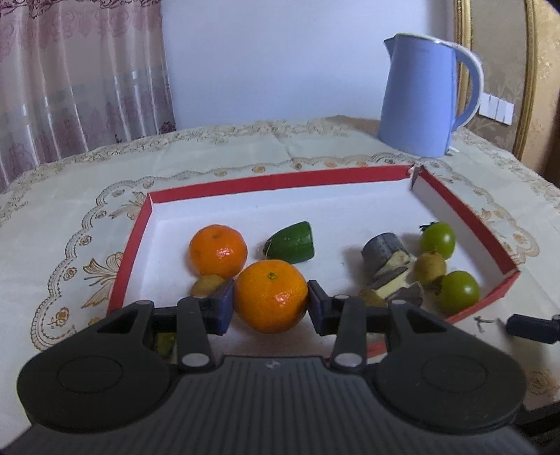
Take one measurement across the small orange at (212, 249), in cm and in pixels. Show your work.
True span: about 4.3 cm
Edge pixels: (189, 246), (247, 255)
Span in the image = sqrt((247 - 189)^2 + (255 - 246)^2) = 59 px
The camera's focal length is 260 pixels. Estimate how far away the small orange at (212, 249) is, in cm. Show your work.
Distance from the camera = focal length * true span / span in the image = 260 * 4.3 / 59 = 18.9 cm
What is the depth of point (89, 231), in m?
0.246
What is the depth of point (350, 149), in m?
0.417
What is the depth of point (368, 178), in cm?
28.1
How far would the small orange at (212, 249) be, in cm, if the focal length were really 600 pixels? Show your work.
Distance from the camera = focal length * true span / span in the image = 600 * 4.3 / 59 = 43.7 cm
